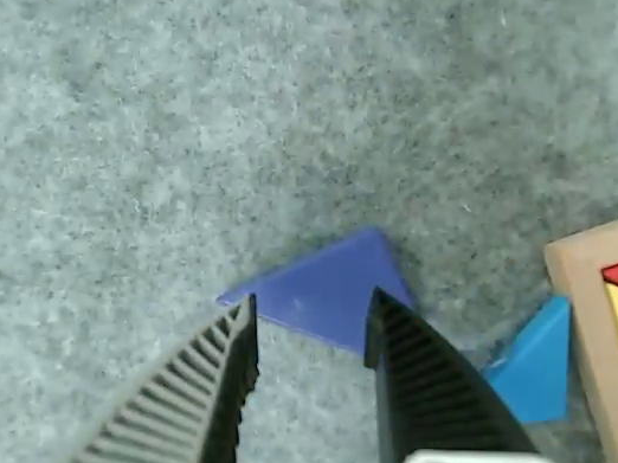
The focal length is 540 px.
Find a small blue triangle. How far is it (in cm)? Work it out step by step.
Position in the image: (317, 296)
Endpoints: (298, 261), (336, 345)
Size in pixels = √((336 - 298)² + (345 - 261)²) = 92 px
Real size ≈ 2.4 cm
Depth = focal length · real size / size in pixels = 540 · 2.4 / 92 = 14.1 cm
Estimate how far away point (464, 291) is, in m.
0.151
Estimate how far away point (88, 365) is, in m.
0.149
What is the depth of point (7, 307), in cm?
14.6
